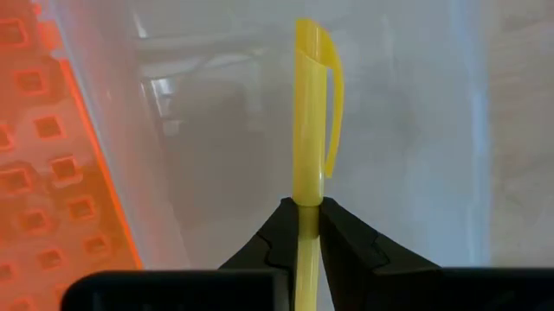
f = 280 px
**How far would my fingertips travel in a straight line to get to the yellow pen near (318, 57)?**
Approx. 5.6 centimeters

